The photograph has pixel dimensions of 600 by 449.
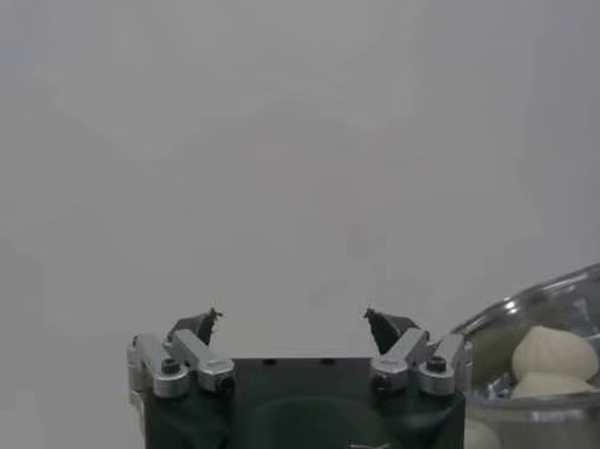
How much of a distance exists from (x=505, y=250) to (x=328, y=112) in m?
0.365

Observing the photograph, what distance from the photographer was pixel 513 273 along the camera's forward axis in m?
0.667

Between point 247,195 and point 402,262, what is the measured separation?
0.273 metres

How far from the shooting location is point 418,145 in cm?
68.2

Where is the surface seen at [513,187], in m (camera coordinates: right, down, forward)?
(0.349, -0.061, 0.682)

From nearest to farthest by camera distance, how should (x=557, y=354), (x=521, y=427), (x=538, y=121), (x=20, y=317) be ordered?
1. (x=521, y=427)
2. (x=557, y=354)
3. (x=20, y=317)
4. (x=538, y=121)

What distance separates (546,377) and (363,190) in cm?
38.0

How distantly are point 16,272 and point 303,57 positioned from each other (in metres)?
0.587

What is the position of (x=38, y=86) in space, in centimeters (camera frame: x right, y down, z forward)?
(-43.5, -23.1, 63.4)

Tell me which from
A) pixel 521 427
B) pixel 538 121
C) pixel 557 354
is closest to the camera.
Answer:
pixel 521 427

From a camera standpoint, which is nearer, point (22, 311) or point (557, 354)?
point (557, 354)

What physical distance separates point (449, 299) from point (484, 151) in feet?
0.823

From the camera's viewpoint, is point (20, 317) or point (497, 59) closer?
point (20, 317)

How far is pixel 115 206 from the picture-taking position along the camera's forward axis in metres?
0.631

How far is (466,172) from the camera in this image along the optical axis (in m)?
0.681

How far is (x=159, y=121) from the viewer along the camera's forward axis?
65.1 centimetres

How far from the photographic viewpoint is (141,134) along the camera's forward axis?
2.120 feet

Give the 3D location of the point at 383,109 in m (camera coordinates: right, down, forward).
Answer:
(0.138, -0.194, 0.686)

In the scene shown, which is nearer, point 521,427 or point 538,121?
point 521,427

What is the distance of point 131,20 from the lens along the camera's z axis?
2.175ft

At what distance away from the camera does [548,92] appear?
2.312 feet

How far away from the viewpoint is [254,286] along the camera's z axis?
25.29 inches

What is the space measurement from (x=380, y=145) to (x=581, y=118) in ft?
1.112
